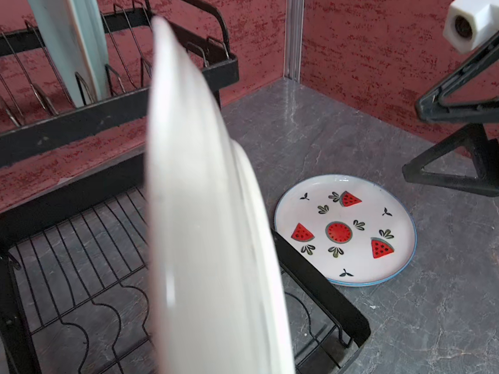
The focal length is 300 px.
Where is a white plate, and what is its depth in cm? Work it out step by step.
Pixel: (339, 218)
Endpoints: (301, 182), (398, 272)
Size in the image = sqrt((398 - 301)^2 + (272 - 182)^2) = 132 px
Physical size: about 20.6 cm
Depth = focal length * physical size / size in the image = 300 * 20.6 / 132 = 46.8 cm
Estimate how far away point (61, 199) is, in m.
0.416
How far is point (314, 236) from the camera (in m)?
0.439
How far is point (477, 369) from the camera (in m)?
0.328
